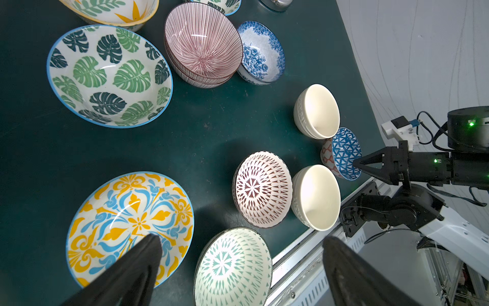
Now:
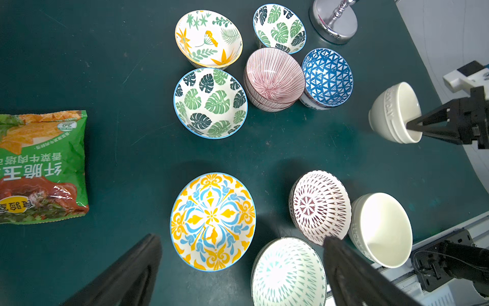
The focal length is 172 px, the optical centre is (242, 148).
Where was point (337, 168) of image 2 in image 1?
[279, 145]
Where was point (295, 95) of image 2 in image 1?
[232, 66]
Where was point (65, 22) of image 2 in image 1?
out of view
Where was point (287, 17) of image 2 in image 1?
out of view
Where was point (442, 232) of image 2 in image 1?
[359, 187]
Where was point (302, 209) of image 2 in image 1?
[248, 192]
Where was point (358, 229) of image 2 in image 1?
[298, 202]
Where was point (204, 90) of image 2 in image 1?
[108, 59]
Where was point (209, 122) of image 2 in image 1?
[123, 103]
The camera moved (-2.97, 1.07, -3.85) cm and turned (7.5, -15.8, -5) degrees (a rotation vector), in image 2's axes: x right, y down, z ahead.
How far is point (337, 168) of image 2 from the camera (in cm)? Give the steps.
In image 1: (279, 145)
Lens distortion: small
With the camera's turn undone = (279, 145) rotated by (-7.5, 15.8, 5) degrees = (333, 174)
Parallax in y = 174 - 168 = 6 px, too small to triangulate
Depth ~ 37.4 cm
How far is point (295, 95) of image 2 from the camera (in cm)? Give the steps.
In image 1: (232, 66)
Lens distortion: small, but non-square pixels can throw off triangulation
Depth ~ 31.6 cm
